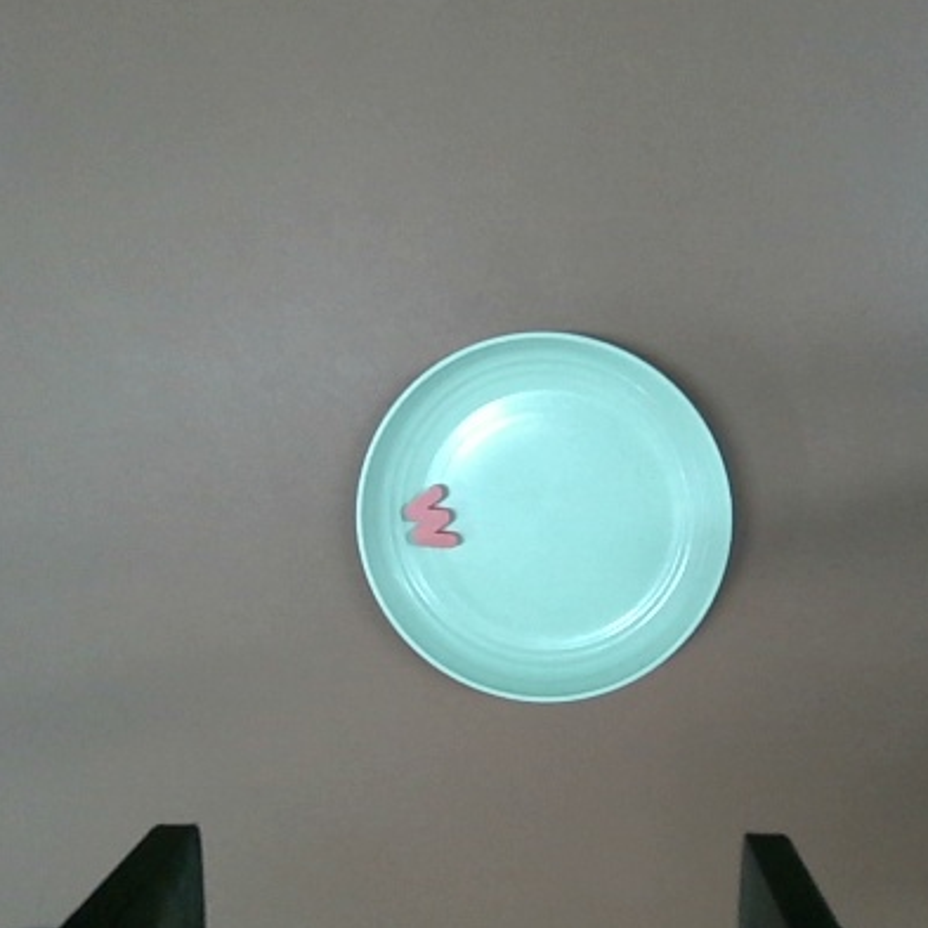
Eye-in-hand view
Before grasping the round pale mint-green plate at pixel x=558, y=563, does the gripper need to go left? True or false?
false

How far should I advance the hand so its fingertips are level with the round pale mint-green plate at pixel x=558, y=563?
Close to 35.0 centimeters.

